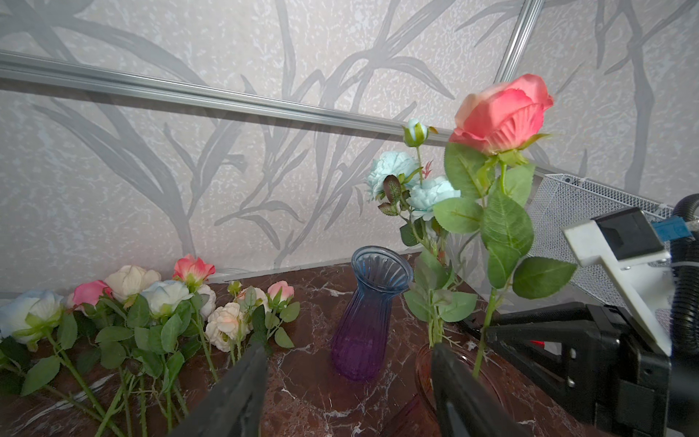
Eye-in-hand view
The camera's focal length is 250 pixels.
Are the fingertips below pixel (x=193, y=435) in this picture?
No.
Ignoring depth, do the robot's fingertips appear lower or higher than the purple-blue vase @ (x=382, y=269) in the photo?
In the photo, the robot's fingertips appear lower than the purple-blue vase @ (x=382, y=269).
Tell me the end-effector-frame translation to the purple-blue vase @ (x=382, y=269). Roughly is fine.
Move 6 cm right, 18 cm down and 29 cm forward.
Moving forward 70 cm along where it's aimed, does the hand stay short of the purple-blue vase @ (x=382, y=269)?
no
